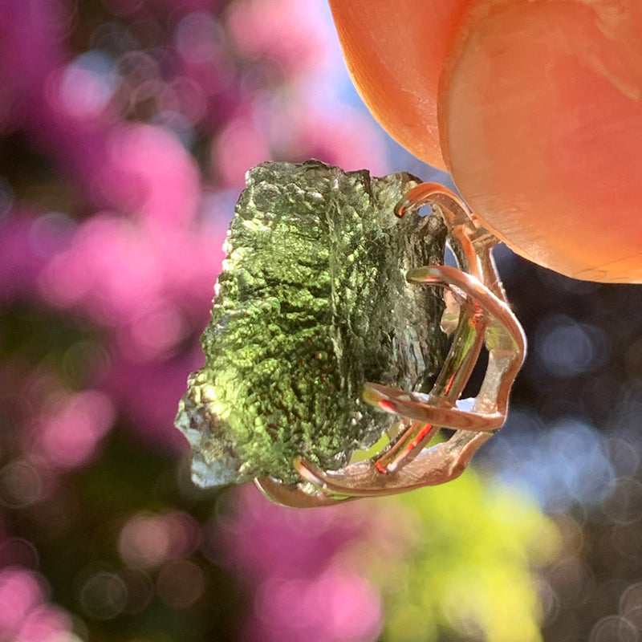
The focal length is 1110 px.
The physical width of the moldavite pendant located at (347, 339) comes out to 1.7 cm.
The estimated depth of the moldavite pendant located at (347, 339) from the camera is 6.0 cm.
